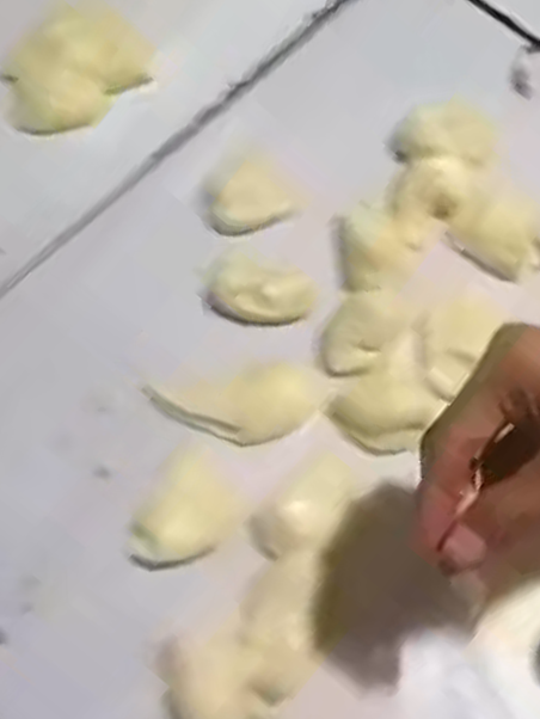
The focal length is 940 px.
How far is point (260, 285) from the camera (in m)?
0.512
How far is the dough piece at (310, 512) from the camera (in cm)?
46.8
